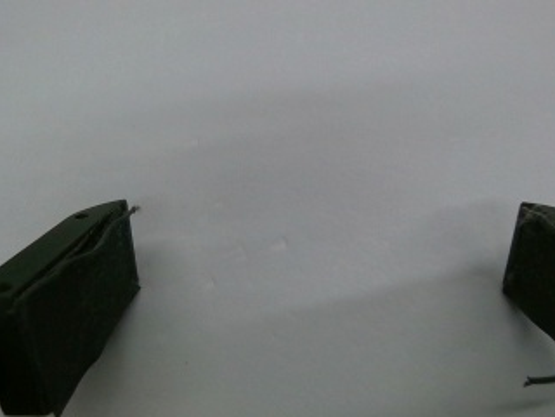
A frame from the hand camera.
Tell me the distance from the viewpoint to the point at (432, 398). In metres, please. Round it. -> roughly 0.11 m
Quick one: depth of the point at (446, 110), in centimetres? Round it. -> roughly 16 cm
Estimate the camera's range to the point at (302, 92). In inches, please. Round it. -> roughly 6 in
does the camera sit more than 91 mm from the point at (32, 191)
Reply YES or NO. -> YES
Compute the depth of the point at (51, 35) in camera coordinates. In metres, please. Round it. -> roughly 0.18 m
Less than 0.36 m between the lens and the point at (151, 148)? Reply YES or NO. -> YES
